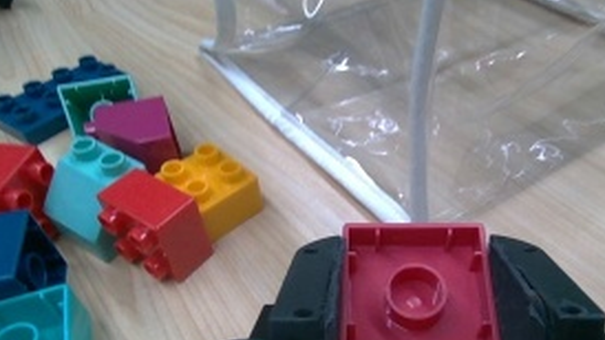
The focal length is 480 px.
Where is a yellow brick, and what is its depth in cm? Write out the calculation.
Pixel: (210, 184)
Edges: (188, 155), (244, 220)
Size in the image = sqrt((244 - 188)**2 + (220 - 155)**2) = 86 px
Real size ~ 3.6 cm
Distance from the camera = focal length * real size / size in the image = 480 * 3.6 / 86 = 20.1 cm
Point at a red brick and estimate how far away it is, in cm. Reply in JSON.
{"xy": [416, 296], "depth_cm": 9.7}
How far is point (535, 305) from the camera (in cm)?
7.5
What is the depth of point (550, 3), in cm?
35.6
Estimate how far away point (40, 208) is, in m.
0.190
